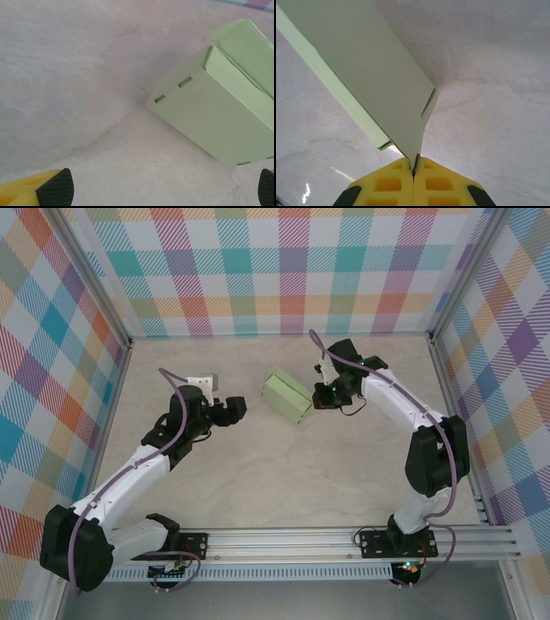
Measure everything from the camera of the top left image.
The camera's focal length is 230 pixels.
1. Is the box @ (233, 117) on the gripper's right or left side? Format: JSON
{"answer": "right"}
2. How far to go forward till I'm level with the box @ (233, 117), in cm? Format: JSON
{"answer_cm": 14.2}
